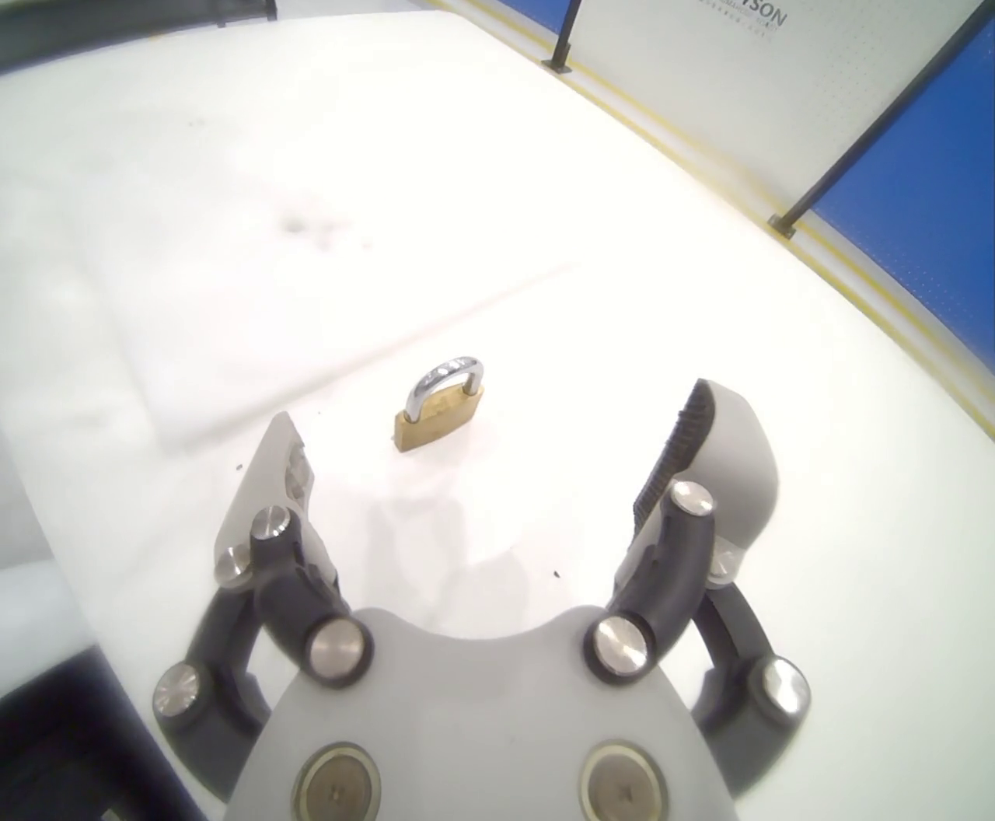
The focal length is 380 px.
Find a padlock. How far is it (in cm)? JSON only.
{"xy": [439, 411], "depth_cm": 18.2}
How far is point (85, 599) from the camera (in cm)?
13.6
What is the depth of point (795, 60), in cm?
135.1
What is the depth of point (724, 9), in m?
1.411
